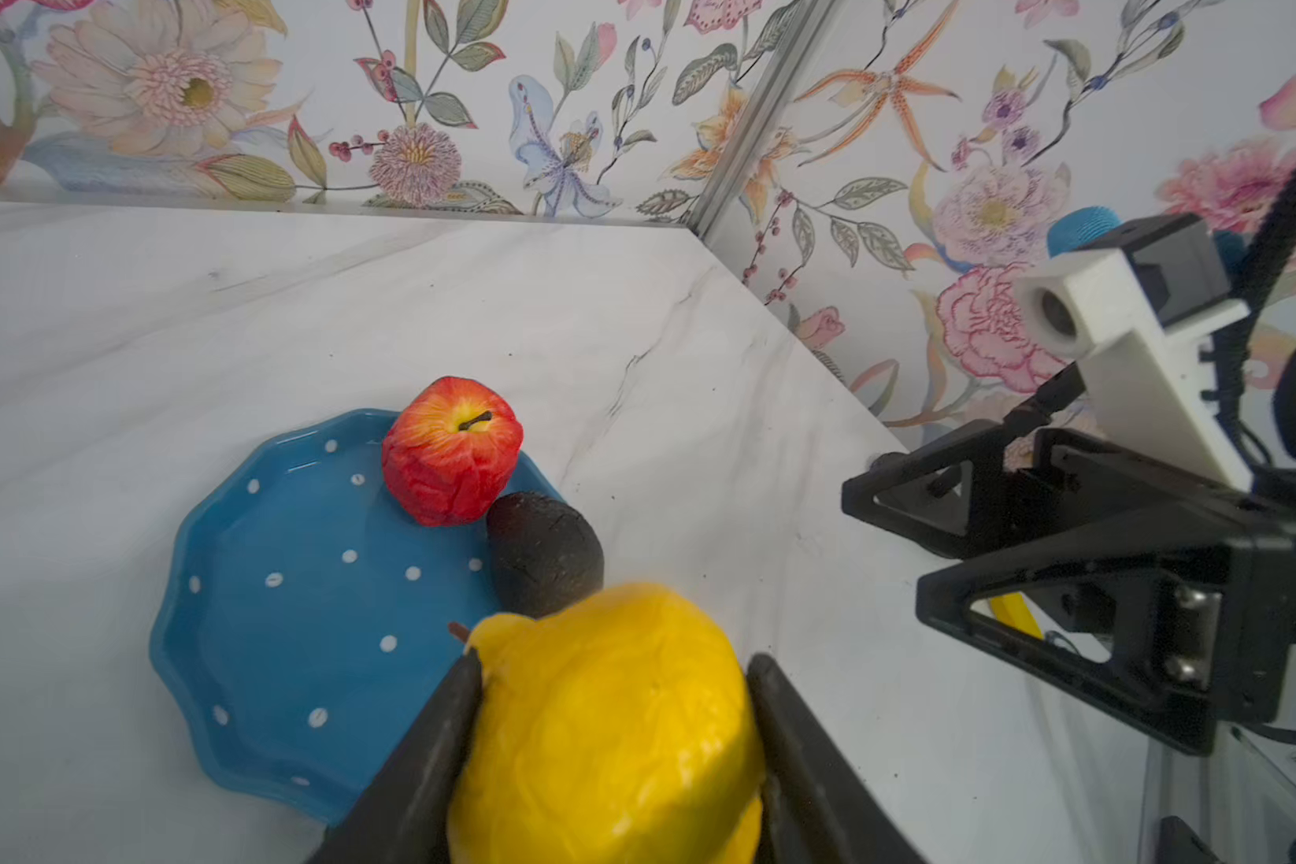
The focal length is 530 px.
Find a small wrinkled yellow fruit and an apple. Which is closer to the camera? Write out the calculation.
Small wrinkled yellow fruit: at (616, 765), depth ≈ 6.6 cm
Apple: at (453, 440), depth ≈ 26.3 cm
Compare the depths: 6.6 < 26.3
Closer: small wrinkled yellow fruit
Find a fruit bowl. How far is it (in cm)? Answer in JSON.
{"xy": [305, 650], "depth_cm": 23.5}
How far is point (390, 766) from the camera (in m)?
0.07
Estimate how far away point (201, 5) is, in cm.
36.1
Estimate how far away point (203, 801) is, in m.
0.20
